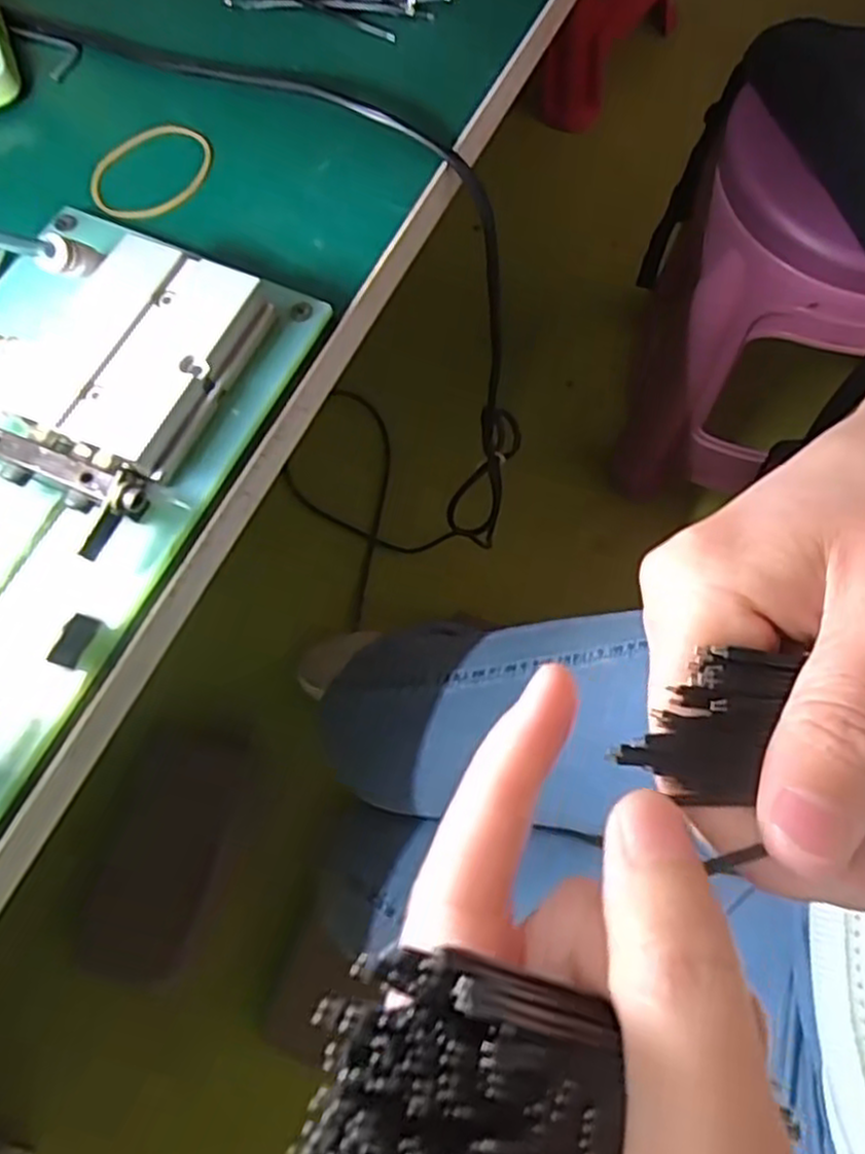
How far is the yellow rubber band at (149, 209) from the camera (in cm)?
31.8
